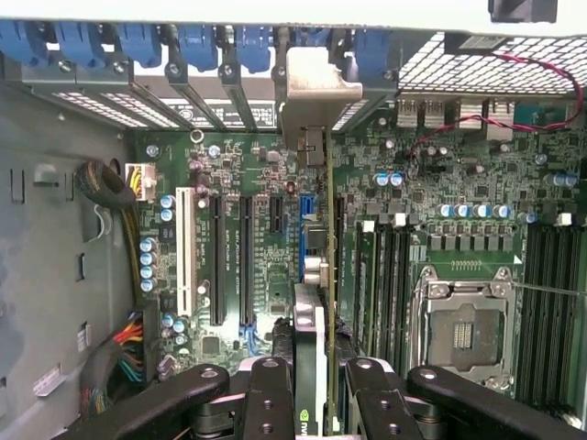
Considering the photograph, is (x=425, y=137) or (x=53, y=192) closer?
(x=53, y=192)

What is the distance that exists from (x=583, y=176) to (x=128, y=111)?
300 millimetres

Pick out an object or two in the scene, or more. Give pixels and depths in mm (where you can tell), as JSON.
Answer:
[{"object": "square metal-framed processor socket", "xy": [463, 334], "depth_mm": 261}, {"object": "graphics card", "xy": [317, 302]}, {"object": "motherboard", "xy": [432, 212], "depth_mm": 253}]

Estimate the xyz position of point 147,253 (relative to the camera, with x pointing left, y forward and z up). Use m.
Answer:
(0.098, 0.242, -0.020)

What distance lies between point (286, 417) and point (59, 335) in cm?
14.7

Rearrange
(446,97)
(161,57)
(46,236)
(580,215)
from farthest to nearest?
(580,215)
(446,97)
(46,236)
(161,57)

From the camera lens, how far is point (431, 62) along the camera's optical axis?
0.165 meters

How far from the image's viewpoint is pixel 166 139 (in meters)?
0.243

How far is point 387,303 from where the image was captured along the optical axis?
0.841 feet

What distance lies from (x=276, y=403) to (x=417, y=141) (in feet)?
0.686

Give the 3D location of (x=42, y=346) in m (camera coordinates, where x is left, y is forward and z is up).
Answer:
(0.113, 0.161, -0.055)

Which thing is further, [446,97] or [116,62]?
[446,97]

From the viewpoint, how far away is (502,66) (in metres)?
0.166

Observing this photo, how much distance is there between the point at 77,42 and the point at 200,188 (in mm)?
121

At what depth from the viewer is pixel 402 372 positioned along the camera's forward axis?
0.261 meters

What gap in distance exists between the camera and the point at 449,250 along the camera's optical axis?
25.6cm

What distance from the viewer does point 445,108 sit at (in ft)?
0.778

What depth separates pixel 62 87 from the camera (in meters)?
0.140
